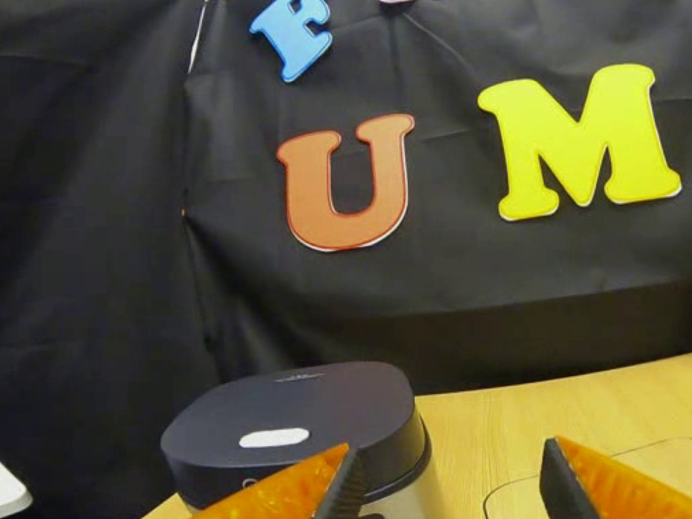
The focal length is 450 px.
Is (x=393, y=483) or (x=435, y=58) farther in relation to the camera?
(x=435, y=58)

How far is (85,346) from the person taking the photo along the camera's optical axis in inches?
32.84

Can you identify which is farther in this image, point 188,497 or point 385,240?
point 385,240

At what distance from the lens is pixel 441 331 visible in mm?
782

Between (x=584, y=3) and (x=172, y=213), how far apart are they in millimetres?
1051

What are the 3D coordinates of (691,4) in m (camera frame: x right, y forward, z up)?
(0.603, 0.489, 0.573)

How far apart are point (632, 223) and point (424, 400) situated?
0.522 m

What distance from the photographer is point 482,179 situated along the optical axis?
2.454ft

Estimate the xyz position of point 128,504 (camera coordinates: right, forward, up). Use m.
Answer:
(-0.577, 0.799, -0.642)

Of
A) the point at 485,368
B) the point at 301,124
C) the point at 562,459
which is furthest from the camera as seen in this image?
the point at 301,124

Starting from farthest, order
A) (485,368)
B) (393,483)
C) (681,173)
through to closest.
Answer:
(485,368)
(681,173)
(393,483)

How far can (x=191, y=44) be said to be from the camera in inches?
41.76

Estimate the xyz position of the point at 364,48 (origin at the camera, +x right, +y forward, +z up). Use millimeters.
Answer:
(14, 860, 524)

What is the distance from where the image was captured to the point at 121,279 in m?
0.916

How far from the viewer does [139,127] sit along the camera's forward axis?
96.3cm

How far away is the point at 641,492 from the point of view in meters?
0.082

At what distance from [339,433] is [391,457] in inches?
1.58

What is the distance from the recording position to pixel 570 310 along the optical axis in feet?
2.241

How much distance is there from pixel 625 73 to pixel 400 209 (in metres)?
0.515

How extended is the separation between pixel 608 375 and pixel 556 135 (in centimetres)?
50.5

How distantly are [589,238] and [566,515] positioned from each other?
2.236ft

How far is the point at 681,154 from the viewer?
555 millimetres

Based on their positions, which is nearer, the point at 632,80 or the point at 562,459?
the point at 562,459
